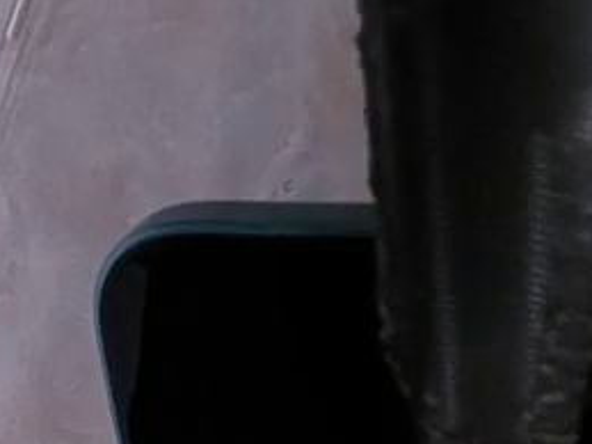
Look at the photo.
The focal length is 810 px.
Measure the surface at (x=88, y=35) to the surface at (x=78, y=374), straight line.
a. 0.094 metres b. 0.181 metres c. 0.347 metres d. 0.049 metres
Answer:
a.
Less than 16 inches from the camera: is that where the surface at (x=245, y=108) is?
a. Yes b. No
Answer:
a.
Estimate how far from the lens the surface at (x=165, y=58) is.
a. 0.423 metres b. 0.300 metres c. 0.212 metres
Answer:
c.
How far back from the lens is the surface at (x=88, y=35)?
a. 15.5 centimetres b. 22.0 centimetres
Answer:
b.
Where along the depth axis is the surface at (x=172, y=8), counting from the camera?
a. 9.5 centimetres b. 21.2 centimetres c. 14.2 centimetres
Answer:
b.
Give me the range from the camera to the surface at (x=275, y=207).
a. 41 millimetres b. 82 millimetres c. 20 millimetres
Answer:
b.
